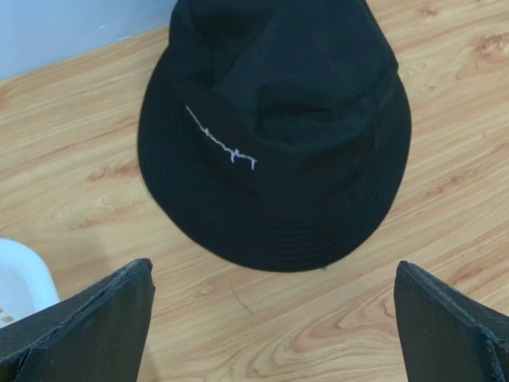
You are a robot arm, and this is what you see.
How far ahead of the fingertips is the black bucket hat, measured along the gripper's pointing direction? Approximately 16.5 cm.
